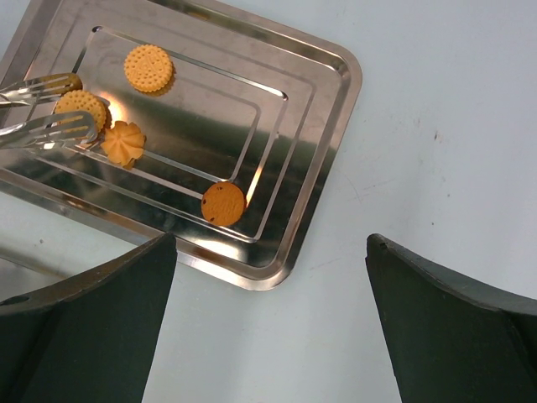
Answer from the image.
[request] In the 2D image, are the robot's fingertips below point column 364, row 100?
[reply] yes
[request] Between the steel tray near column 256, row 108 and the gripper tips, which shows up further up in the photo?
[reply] the steel tray near column 256, row 108
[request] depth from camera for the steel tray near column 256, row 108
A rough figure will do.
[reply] 0.33m
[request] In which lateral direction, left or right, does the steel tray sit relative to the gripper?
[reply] left
